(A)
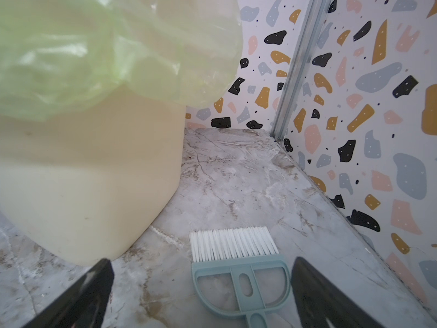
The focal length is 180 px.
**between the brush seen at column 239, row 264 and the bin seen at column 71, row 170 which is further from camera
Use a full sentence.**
Of the brush seen at column 239, row 264 and the bin seen at column 71, row 170, the one with the larger depth is the brush.

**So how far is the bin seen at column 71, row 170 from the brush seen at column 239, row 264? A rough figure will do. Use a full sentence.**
Between the bin seen at column 71, row 170 and the brush seen at column 239, row 264, the distance is 19 centimetres.

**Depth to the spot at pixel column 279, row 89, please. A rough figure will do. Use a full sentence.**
The estimated depth of the spot at pixel column 279, row 89 from the camera is 50 centimetres.

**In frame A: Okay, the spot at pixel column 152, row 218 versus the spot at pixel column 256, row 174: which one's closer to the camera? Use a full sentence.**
The spot at pixel column 152, row 218 and the spot at pixel column 256, row 174 differ in depth, and the closer of them is the spot at pixel column 152, row 218.

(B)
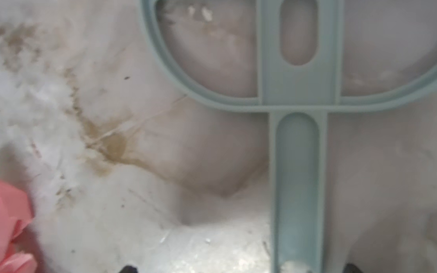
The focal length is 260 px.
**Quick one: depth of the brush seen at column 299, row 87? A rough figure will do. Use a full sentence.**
The estimated depth of the brush seen at column 299, row 87 from the camera is 9 centimetres.

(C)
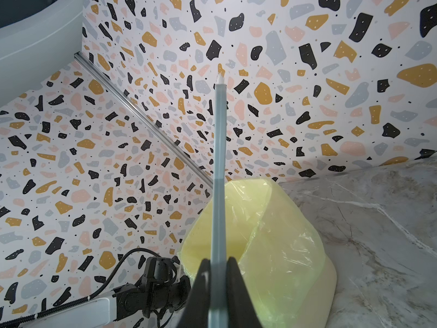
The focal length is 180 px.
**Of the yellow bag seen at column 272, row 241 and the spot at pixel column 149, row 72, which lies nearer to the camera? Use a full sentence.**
Measured from the camera, the closer of the yellow bag seen at column 272, row 241 and the spot at pixel column 149, row 72 is the yellow bag seen at column 272, row 241.

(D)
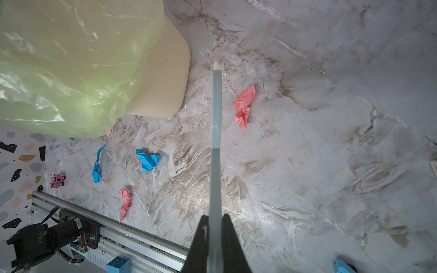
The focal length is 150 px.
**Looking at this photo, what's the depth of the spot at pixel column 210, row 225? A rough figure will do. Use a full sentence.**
Relative to the camera, the spot at pixel column 210, row 225 sits at a depth of 8 centimetres.

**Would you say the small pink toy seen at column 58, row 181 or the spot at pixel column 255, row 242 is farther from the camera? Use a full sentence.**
Looking at the small pink toy seen at column 58, row 181 and the spot at pixel column 255, row 242, the one further back is the small pink toy seen at column 58, row 181.

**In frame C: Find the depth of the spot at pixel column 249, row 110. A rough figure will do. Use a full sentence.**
The distance between the camera and the spot at pixel column 249, row 110 comes out to 61 centimetres.

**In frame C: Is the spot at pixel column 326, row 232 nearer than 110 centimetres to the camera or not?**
yes

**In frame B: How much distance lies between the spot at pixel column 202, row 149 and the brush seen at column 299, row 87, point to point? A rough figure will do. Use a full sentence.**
distance from the spot at pixel column 202, row 149 to the brush seen at column 299, row 87 is roughly 4 centimetres

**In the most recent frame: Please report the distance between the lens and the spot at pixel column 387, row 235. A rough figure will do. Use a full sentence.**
The camera sees the spot at pixel column 387, row 235 at a depth of 23 centimetres.

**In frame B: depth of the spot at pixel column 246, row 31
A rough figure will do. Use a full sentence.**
The camera depth at the spot at pixel column 246, row 31 is 9 centimetres.

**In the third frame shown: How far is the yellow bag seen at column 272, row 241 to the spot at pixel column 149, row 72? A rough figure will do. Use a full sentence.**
As the crow flies, the yellow bag seen at column 272, row 241 to the spot at pixel column 149, row 72 is 71 centimetres.

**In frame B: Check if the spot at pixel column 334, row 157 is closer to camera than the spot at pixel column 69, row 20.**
yes

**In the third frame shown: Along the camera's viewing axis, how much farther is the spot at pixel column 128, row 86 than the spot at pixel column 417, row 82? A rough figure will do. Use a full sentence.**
Taking the spot at pixel column 417, row 82 as the reference, the spot at pixel column 128, row 86 is farther away by 46 centimetres.

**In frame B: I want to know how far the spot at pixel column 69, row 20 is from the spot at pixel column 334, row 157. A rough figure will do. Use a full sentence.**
A string stretched from the spot at pixel column 69, row 20 to the spot at pixel column 334, row 157 would measure 11 centimetres.

